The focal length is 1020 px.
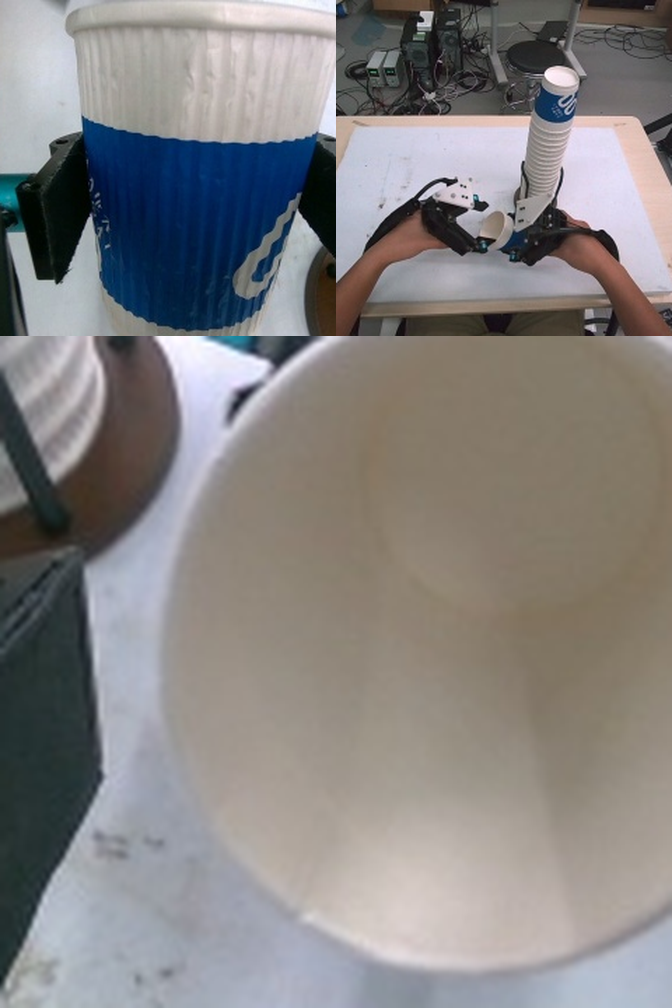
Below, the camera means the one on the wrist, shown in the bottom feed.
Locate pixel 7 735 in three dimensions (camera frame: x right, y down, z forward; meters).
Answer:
(-0.025, 0.005, 0.080)

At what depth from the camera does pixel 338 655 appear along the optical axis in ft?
0.45

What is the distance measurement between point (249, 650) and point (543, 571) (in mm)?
62

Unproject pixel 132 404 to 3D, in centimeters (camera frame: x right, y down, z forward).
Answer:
(-5.4, -7.3, 27.1)

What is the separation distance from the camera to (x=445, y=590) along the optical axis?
160mm

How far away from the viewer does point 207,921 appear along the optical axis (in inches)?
8.62

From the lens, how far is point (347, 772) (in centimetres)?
12.4

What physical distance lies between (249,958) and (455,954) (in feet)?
0.39

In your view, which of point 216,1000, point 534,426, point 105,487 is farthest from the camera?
point 105,487

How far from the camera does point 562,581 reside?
157mm

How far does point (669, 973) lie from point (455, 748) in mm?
109

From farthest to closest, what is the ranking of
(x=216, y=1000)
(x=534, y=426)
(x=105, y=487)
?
(x=105, y=487), (x=216, y=1000), (x=534, y=426)

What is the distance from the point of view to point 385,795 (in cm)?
12.3

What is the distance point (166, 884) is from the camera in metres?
0.22

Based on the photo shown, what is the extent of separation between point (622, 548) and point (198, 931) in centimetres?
12.4

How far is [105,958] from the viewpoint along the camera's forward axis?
216mm

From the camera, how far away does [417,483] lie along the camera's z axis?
15.5cm

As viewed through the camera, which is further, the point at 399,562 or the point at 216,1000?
the point at 216,1000

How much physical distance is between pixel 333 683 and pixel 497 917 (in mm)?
39

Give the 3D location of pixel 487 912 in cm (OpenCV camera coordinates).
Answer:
(1.6, 2.5, 10.8)

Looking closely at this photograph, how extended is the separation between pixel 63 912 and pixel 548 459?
0.14m

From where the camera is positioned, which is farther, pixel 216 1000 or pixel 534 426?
pixel 216 1000
